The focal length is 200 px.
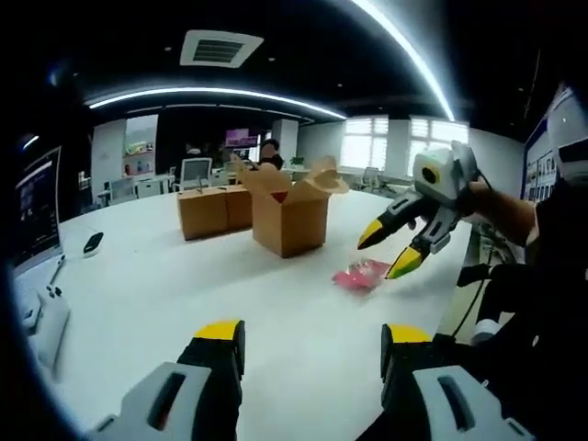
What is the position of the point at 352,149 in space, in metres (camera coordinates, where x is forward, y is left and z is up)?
(4.961, -1.231, 2.414)

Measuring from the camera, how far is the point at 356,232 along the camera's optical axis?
1.384 feet

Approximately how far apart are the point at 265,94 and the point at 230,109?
1.615 metres

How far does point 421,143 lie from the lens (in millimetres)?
3618

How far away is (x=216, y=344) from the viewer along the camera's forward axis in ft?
0.246

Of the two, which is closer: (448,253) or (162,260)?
(162,260)

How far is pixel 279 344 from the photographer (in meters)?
0.146

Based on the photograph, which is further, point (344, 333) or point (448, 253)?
point (448, 253)

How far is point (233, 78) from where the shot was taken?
2.432 m

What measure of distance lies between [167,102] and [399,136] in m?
5.561

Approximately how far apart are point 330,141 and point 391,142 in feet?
6.466

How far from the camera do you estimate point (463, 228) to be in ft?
1.845

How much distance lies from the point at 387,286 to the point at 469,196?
0.558 ft

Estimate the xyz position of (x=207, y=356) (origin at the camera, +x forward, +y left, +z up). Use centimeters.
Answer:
(6.3, 4.4, -5.2)

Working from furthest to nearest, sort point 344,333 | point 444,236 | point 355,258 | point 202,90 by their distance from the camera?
point 202,90, point 355,258, point 444,236, point 344,333

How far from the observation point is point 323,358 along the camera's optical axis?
0.134 m

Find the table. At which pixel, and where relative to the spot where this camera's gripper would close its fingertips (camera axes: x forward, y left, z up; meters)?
[165, 286], offset (0.067, 0.177, -0.013)

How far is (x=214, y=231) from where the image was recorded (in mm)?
355
